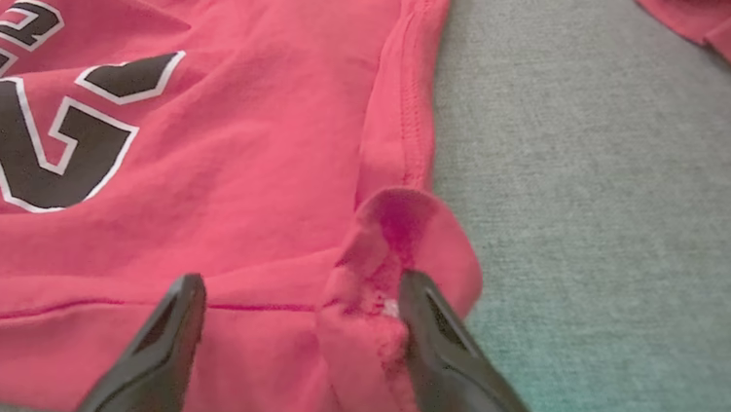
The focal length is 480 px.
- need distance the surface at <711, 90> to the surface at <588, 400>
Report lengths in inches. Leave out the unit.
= 5.0
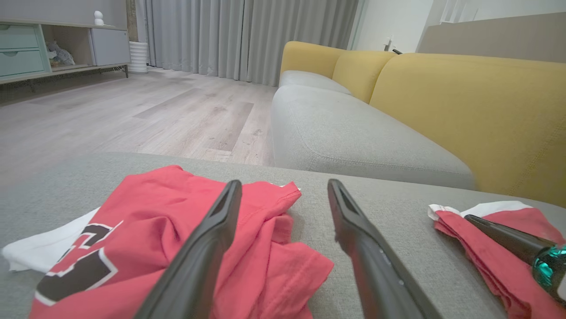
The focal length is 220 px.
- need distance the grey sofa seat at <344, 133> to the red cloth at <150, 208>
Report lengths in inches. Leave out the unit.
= 23.1
